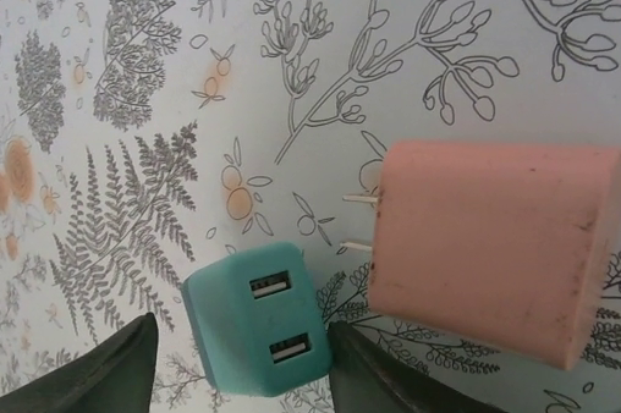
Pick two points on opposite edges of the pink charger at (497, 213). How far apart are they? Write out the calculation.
Real size ≈ 4.0 cm
Edges: (466, 339), (515, 144)
Size in the image = sqrt((515 - 466)^2 + (339 - 144)^2) = 201 px
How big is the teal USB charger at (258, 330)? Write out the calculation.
Real size ≈ 4.1 cm
Edges: (237, 253), (277, 395)
Size in the image = sqrt((277 - 237)^2 + (395 - 253)^2) = 148 px
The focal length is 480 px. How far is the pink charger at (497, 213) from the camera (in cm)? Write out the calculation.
Distance from the camera = focal length * real size / size in the image = 480 * 4.0 / 201 = 9.6 cm
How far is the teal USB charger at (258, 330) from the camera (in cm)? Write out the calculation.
Distance from the camera = focal length * real size / size in the image = 480 * 4.1 / 148 = 13.3 cm
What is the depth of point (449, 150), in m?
0.096
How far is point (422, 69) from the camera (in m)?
0.121
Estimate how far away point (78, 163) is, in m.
0.248
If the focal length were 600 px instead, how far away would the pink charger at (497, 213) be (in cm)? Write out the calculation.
Distance from the camera = focal length * real size / size in the image = 600 * 4.0 / 201 = 11.9 cm
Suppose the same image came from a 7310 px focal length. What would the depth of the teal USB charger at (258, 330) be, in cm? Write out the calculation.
Distance from the camera = focal length * real size / size in the image = 7310 * 4.1 / 148 = 202.5 cm
